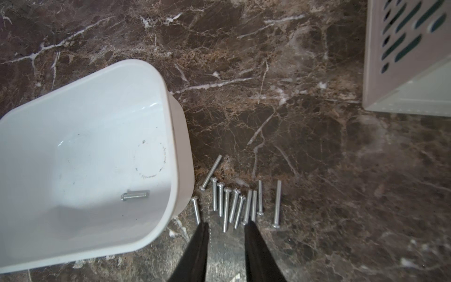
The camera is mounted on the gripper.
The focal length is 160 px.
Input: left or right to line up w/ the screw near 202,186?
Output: left
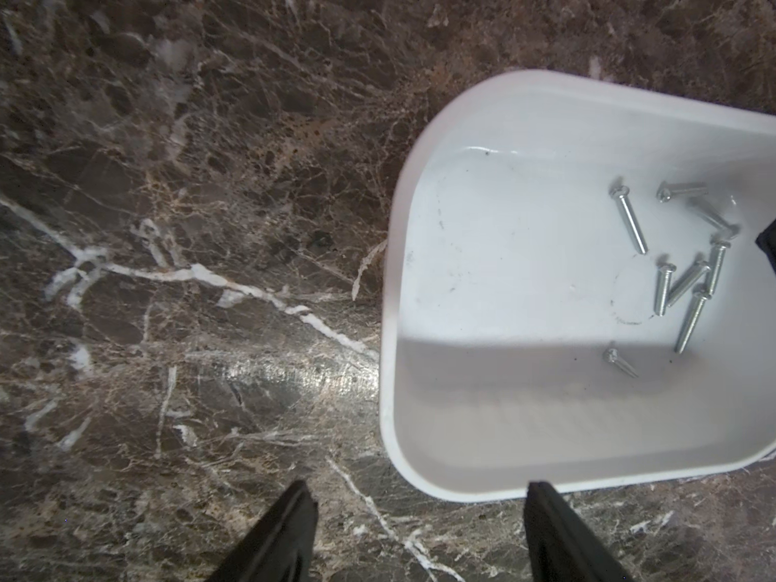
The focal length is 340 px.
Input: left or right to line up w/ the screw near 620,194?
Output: right
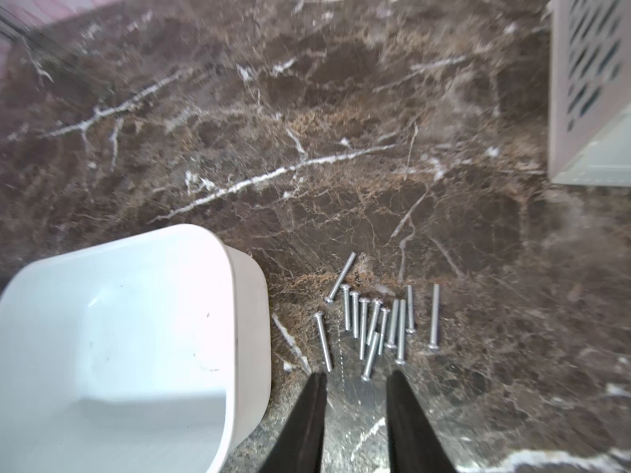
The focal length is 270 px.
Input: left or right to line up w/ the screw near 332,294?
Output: left
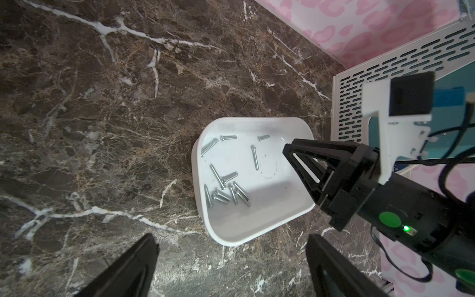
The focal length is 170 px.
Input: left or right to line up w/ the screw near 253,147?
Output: right
